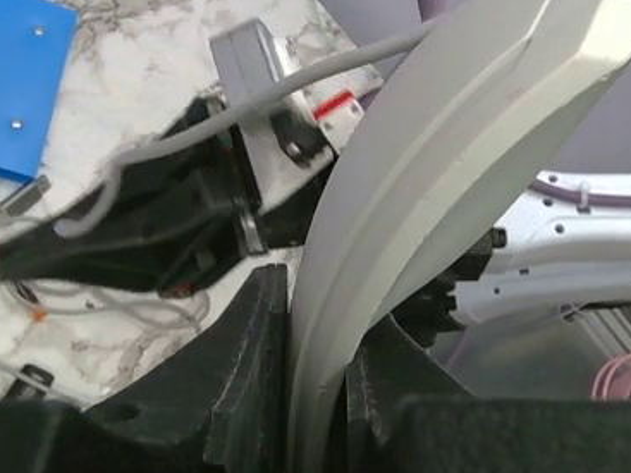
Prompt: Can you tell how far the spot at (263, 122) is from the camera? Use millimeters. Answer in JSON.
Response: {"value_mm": 280}

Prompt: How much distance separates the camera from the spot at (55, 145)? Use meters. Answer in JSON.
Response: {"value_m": 0.568}

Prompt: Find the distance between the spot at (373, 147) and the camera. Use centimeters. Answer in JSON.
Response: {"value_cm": 10.3}

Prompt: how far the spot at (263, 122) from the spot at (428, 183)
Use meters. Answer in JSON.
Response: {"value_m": 0.198}

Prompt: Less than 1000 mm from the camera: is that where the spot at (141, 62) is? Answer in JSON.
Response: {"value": true}

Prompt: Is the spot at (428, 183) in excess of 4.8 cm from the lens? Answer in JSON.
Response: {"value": true}

